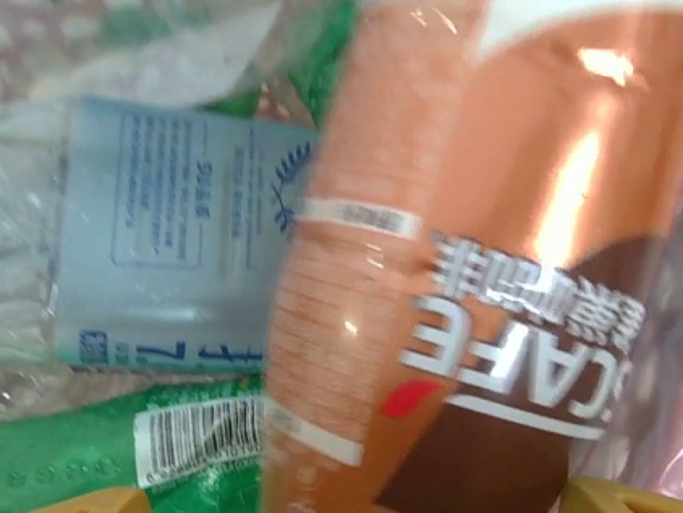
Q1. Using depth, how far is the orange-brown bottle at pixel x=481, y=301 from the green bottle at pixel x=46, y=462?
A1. approx. 0.108 metres

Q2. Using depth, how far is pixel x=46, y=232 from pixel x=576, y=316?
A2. approx. 0.098 metres

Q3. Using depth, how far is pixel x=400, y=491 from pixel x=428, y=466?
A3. approx. 0.005 metres

